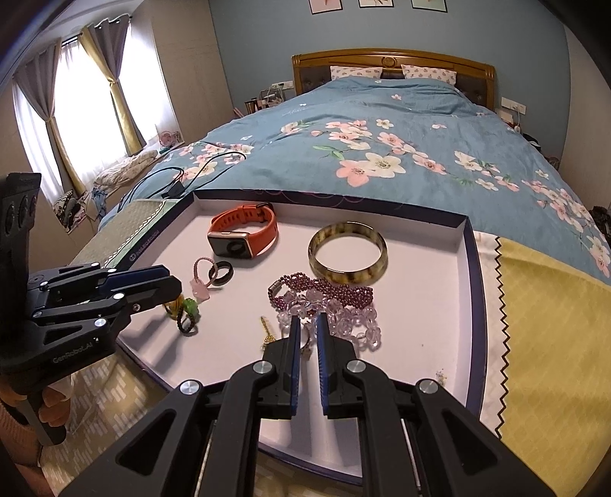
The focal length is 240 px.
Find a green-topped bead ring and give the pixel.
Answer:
(190,306)

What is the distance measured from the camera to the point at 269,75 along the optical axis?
6.024 ft

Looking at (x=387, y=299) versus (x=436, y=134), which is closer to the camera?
(x=387, y=299)

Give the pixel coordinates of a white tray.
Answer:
(474, 268)

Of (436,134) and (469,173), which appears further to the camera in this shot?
(436,134)

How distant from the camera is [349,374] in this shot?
0.245 ft

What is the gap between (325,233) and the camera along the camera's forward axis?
19.7 centimetres

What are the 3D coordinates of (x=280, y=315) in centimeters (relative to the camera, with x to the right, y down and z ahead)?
(-1.8, 3.4, 15.5)

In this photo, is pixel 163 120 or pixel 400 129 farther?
pixel 163 120

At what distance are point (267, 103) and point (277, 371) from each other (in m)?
2.544

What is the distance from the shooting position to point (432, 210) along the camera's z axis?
0.167m

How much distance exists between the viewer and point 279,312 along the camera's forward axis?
0.516 feet

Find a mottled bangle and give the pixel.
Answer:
(348, 275)

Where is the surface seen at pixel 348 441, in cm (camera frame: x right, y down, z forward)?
(2.2, 9.2, 9.5)

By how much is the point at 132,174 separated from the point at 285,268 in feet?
7.104

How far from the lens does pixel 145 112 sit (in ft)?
5.364

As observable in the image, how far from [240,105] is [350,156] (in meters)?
2.619

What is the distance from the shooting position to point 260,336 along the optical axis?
0.147 meters

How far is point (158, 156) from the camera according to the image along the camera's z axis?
1.771m

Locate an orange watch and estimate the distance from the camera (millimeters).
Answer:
(244, 233), 184 millimeters

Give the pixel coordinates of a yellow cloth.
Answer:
(554, 325)

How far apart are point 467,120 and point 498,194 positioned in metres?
0.821
